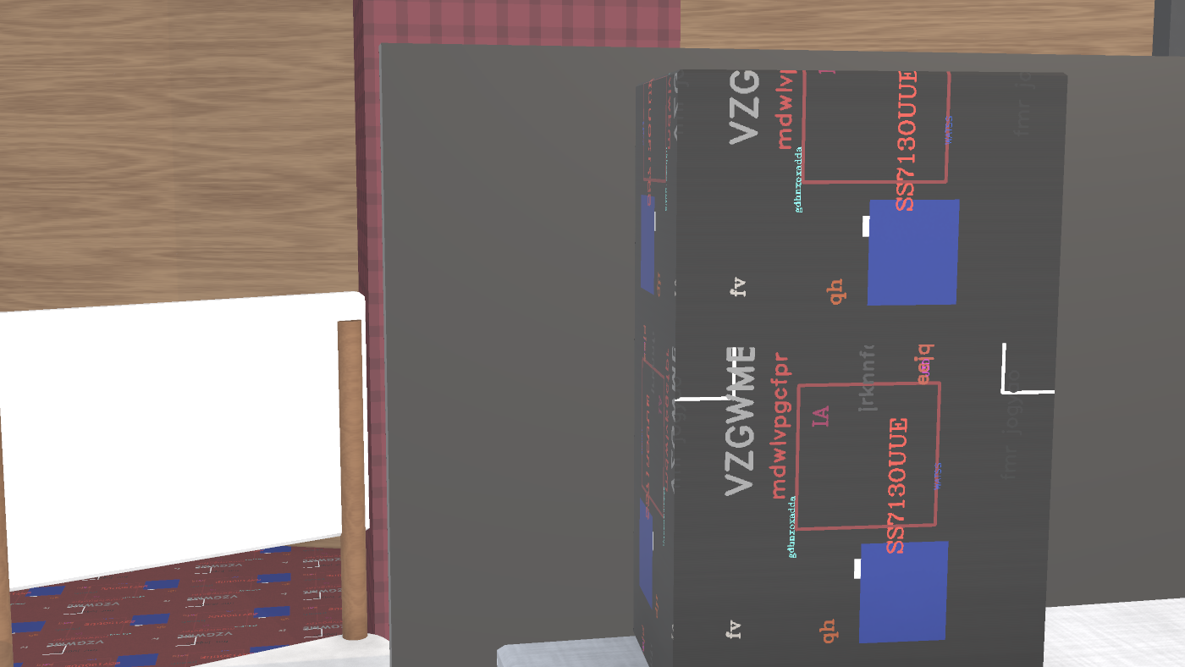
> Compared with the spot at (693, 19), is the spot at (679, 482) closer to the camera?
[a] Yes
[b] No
a
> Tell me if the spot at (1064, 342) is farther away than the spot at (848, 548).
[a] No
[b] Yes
b
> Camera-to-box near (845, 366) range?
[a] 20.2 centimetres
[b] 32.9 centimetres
b
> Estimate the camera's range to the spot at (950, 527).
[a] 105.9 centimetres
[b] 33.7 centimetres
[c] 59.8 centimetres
b
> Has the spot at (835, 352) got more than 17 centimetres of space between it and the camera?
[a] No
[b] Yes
b
